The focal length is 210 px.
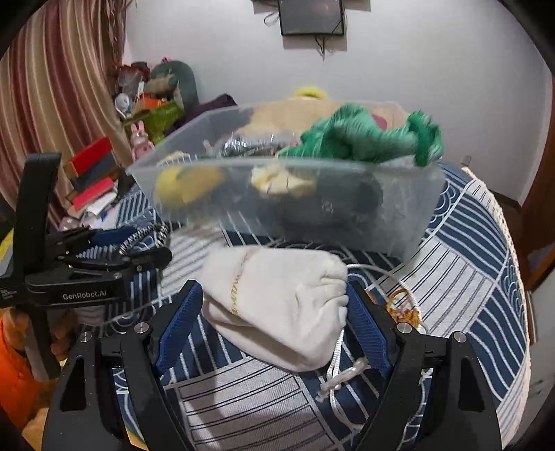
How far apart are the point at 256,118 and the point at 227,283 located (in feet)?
0.758

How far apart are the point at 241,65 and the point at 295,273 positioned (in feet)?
5.417

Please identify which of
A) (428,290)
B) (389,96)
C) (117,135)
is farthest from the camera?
(117,135)

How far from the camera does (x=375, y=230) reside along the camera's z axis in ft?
0.423

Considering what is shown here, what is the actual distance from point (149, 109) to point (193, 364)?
1607 millimetres

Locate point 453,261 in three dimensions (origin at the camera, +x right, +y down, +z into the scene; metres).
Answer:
(0.140, 0.024, 0.119)

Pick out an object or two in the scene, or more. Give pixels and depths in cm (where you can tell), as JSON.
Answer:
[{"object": "white drawstring pouch", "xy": [278, 305], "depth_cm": 9.6}, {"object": "patterned tablecloth", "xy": [479, 264]}, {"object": "twisted cord", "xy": [338, 375]}]

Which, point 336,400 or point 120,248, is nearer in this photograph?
point 336,400

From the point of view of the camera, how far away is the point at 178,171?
0.486 feet

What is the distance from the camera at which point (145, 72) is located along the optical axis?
4.061 feet

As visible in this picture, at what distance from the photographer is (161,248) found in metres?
0.170

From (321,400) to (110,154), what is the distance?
1.284 meters

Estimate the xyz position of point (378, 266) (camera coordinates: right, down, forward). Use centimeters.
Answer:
(7.6, 2.6, 13.7)

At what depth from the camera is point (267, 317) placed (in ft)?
0.308

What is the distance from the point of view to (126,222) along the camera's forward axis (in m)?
0.246

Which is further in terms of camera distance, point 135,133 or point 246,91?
point 246,91

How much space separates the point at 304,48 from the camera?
1.009m

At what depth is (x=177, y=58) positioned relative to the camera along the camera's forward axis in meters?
1.216
